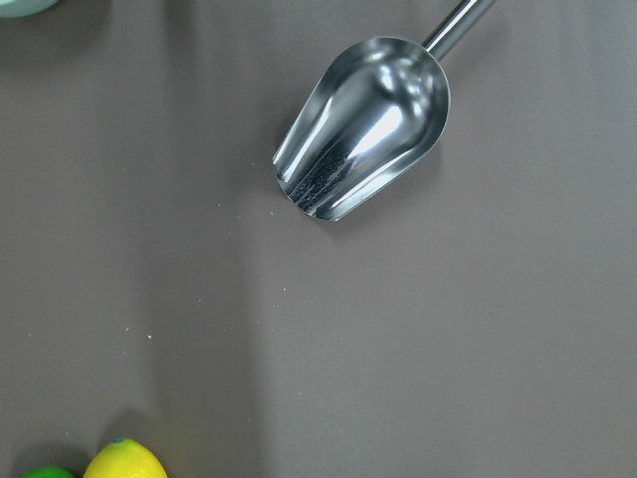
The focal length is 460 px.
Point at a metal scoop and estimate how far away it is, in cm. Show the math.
Position in the image: (364, 123)
Edges: (332, 62), (440, 134)
Size in the image = √((440 − 332)² + (134 − 62)²) = 130 px
Real size ≈ 9.6 cm
Distance from the camera = focal length × real size / size in the image = 460 × 9.6 / 130 = 34.0 cm
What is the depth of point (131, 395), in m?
0.381
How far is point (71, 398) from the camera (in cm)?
38.2
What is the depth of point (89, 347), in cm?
38.1
